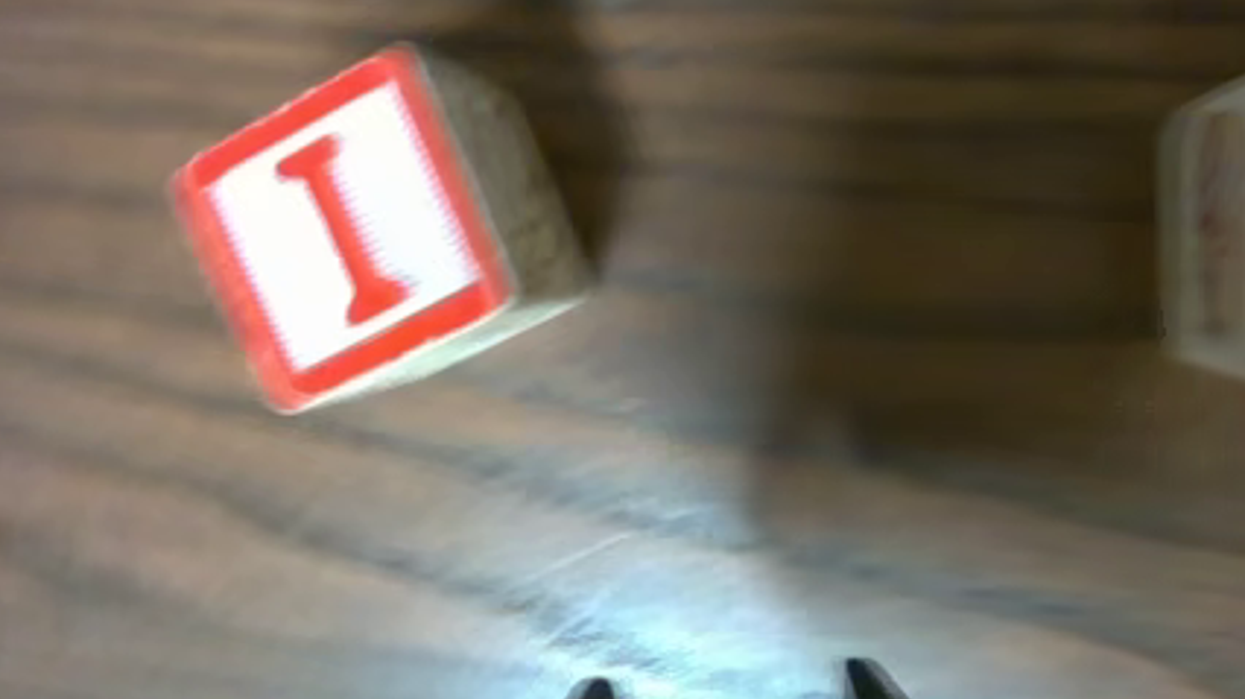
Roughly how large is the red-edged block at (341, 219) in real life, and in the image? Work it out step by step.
Real size ≈ 2.9 cm
Edges: (288, 106), (406, 357)
Size in the image = √((406 - 288)² + (357 - 106)²) = 277 px
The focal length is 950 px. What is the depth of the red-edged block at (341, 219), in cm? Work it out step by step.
Distance from the camera = focal length · real size / size in the image = 950 · 2.9 / 277 = 9.9 cm
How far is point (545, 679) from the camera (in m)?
0.136
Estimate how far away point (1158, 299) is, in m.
0.116
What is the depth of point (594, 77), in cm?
12.3
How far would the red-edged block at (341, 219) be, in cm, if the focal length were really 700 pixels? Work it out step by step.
Distance from the camera = focal length · real size / size in the image = 700 · 2.9 / 277 = 7.3 cm
